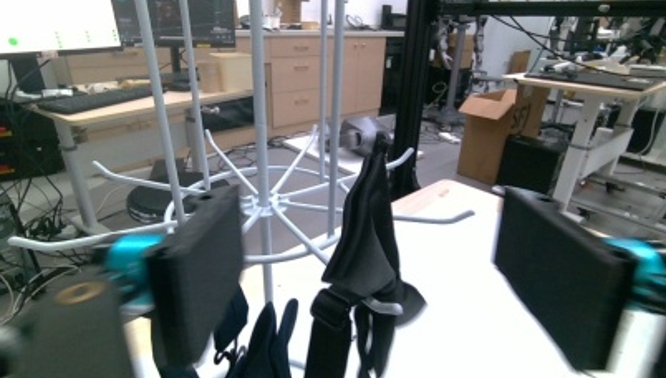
black strap-like cloth pixel: [366, 231]
depth order the point at [507, 106] vs the point at [307, 77] - farther: the point at [307, 77]
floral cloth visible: false
